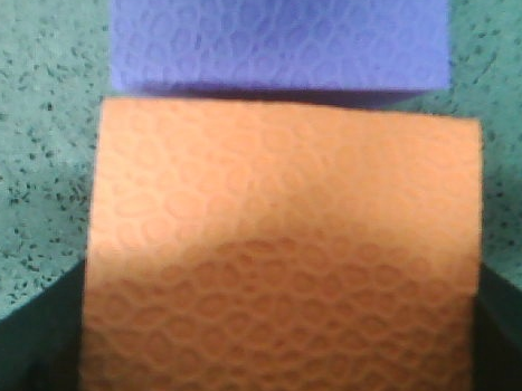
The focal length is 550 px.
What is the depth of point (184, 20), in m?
0.097
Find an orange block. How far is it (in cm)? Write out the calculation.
Position in the image: (284, 259)
Edge pixels: (88, 264), (476, 278)
Size in the image = √((476 - 88)² + (278 - 264)²) = 388 px
Real size ≈ 6.0 cm
Depth = focal length · real size / size in the image = 550 · 6.0 / 388 = 8.5 cm
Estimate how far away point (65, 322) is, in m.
0.078
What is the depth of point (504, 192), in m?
0.157
